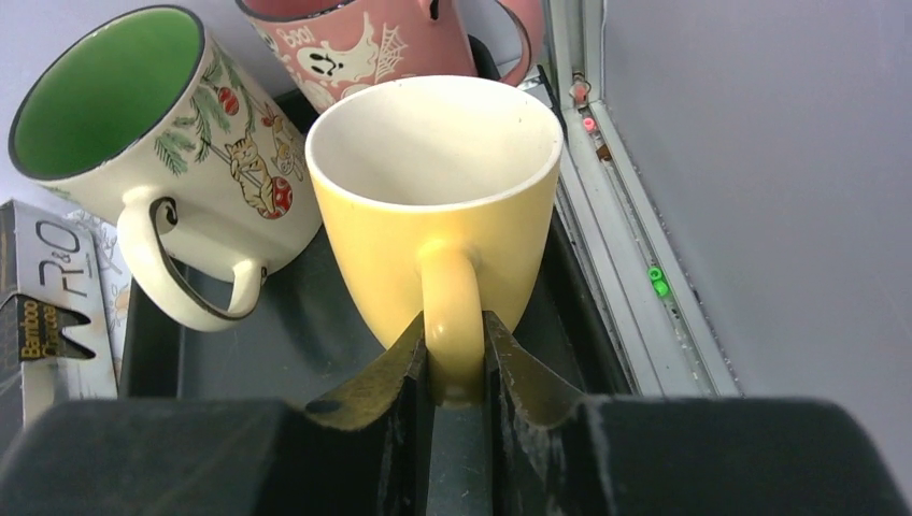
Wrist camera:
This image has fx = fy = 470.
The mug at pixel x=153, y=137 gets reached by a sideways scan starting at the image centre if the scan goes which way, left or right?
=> left
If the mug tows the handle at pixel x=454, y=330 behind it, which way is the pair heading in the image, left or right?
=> left
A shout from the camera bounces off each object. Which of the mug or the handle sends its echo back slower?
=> the mug
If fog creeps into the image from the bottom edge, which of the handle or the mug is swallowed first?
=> the handle
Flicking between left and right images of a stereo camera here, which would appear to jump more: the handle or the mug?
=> the handle
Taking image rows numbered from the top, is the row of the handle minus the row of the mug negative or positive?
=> positive
